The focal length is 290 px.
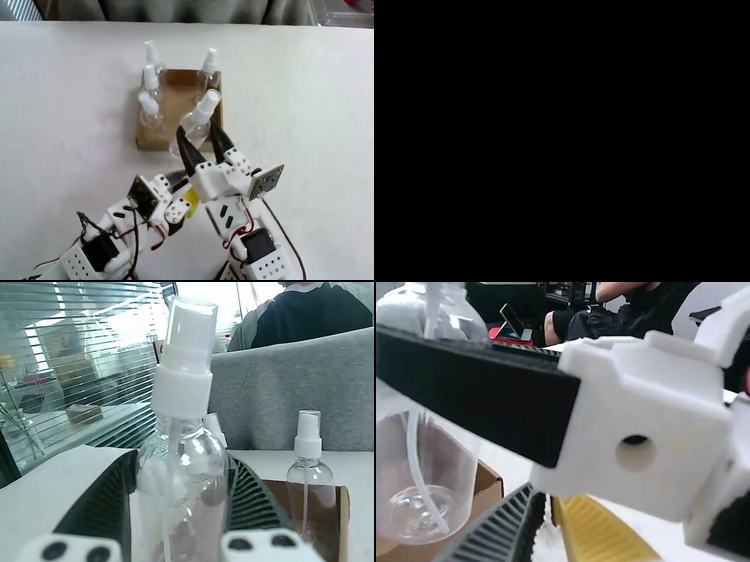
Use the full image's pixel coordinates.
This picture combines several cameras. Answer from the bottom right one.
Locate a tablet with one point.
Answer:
[511, 323]

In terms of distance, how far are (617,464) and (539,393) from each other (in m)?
0.031

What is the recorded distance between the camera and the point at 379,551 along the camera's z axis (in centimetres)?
23.2

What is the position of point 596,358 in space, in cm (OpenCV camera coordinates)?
(0.9, -1.6, 7.6)

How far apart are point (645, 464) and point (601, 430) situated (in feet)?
0.055

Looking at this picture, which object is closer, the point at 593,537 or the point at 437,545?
the point at 593,537

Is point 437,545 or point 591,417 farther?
point 437,545

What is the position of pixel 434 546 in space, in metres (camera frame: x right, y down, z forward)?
(-0.107, 0.104, 0.244)

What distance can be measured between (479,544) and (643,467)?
54 mm

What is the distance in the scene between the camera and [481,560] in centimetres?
8.2

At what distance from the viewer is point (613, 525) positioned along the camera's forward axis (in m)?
0.098

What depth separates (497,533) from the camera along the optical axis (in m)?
0.092

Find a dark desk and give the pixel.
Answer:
(484, 298)

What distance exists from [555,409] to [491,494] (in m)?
0.214

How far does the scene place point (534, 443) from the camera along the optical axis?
8.5 centimetres

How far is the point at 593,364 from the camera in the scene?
7.6 centimetres

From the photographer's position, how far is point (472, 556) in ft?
0.273

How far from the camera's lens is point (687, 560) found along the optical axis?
293 millimetres
